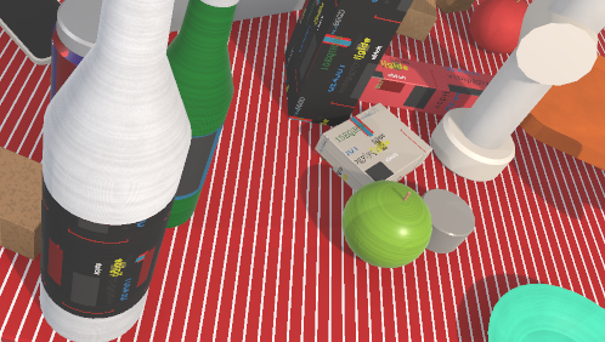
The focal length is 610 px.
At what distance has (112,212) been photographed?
302 mm

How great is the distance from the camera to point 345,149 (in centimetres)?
58.3

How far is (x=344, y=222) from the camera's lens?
1.716 ft

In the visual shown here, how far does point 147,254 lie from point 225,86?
122mm

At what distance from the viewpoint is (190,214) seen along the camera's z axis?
0.503m

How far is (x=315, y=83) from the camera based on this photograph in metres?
0.591

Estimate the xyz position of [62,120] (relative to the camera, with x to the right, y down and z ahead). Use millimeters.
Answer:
(-114, -24, 277)

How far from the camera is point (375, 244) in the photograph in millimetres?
501

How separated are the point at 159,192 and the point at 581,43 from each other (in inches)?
15.38

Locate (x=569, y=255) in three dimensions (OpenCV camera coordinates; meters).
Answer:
(0.256, 0.081, 0.632)

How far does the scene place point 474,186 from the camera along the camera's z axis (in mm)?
653

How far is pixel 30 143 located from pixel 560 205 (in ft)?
1.754

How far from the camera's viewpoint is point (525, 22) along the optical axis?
0.562 m

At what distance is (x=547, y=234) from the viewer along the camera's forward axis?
25.24 inches

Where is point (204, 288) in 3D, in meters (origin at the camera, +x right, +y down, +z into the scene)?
(-0.077, 0.091, 0.474)
